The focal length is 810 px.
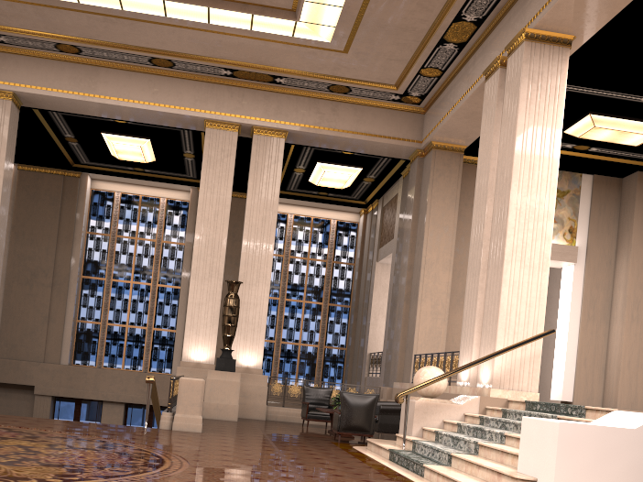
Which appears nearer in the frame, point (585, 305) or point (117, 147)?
point (585, 305)

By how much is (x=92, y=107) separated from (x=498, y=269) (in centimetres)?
1028

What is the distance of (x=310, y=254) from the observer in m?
25.4

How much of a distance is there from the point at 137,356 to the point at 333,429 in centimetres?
1266

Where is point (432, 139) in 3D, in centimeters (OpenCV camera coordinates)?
(239, -214, 1784)

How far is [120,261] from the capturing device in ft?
80.8

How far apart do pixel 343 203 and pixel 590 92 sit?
1109 centimetres

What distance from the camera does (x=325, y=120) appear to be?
60.0 ft

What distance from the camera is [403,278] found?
18434 mm

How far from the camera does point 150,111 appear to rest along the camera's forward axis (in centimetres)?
1793

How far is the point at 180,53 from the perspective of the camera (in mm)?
17176

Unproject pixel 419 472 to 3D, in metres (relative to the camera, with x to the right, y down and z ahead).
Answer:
(1.10, 2.60, 8.86)

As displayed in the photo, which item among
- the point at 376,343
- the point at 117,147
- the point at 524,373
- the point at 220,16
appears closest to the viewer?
the point at 524,373

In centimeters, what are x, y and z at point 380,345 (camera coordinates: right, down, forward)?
(167, 292, 2266)

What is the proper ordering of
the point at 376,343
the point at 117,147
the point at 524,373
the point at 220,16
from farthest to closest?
the point at 376,343
the point at 117,147
the point at 220,16
the point at 524,373

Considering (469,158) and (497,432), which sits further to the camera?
(469,158)

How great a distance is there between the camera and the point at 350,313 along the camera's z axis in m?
25.3

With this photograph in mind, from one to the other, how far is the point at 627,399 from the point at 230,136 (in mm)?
10534

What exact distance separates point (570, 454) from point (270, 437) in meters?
6.62

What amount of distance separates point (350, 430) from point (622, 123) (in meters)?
8.07

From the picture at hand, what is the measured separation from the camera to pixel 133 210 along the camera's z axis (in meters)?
24.9

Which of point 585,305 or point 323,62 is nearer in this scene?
point 323,62

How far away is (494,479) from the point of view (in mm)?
7354
